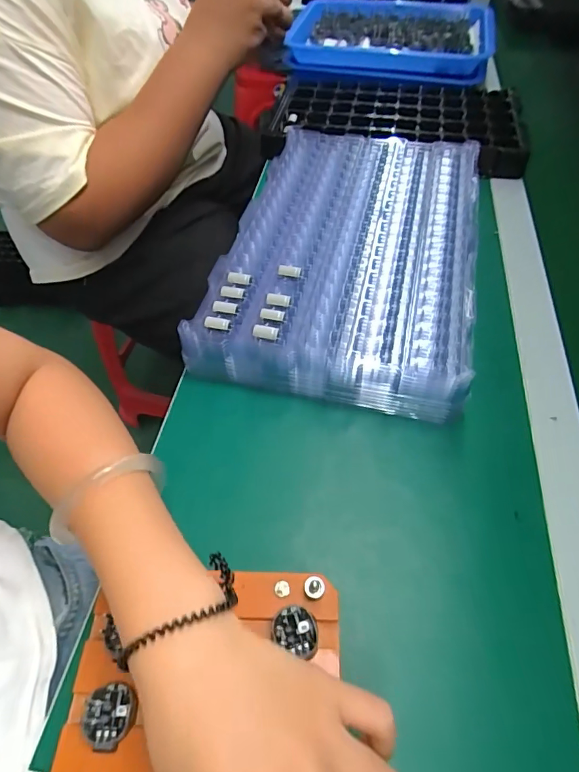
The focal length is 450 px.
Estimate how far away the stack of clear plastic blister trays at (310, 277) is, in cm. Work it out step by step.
Opposite edges: (182, 322), (474, 320)
Physical size ≈ 30.4 cm
Size in pixels = √((474 − 182)² + (322 − 320)²) = 292 px
Distance from the camera = focal length × physical size ÷ size in pixels = 450 × 30.4 ÷ 292 = 46.8 cm
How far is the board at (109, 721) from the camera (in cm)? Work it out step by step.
Opposite edges: (109, 683), (109, 753)
Physical size ≈ 3.8 cm
Size in pixels = 753 − 683 = 70 px
Distance from the camera = focal length × physical size ÷ size in pixels = 450 × 3.8 ÷ 70 = 24.4 cm
